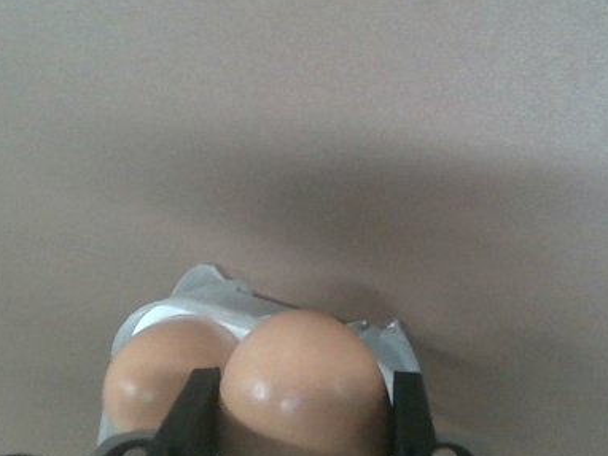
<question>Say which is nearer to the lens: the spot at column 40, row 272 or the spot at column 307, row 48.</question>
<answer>spot at column 307, row 48</answer>
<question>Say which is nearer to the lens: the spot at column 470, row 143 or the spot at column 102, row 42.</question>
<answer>spot at column 470, row 143</answer>
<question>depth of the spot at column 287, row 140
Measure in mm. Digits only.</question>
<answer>222</answer>
